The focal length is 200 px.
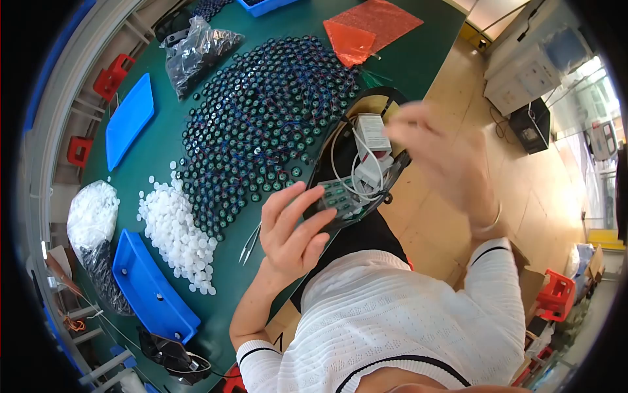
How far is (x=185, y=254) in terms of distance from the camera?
370 mm

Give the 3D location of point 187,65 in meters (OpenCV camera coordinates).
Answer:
(-0.394, -0.367, 0.380)

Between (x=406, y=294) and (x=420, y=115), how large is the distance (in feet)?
0.788

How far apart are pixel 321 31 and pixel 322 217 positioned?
523mm

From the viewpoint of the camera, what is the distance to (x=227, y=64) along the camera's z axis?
1.386 ft

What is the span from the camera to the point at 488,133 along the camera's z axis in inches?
43.76

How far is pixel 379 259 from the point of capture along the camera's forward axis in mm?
466

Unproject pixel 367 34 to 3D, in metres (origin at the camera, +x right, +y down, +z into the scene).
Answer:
(0.116, -0.442, 0.416)

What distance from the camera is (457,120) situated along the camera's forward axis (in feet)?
3.643

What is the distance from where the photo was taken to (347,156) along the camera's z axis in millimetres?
343

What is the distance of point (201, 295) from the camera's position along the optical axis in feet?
1.258

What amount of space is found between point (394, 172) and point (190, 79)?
1.908ft

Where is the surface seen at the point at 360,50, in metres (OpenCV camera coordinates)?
(0.091, -0.370, 0.414)

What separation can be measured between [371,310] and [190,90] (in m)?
0.667

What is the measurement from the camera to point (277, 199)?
0.213m

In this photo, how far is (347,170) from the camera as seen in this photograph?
0.338 meters
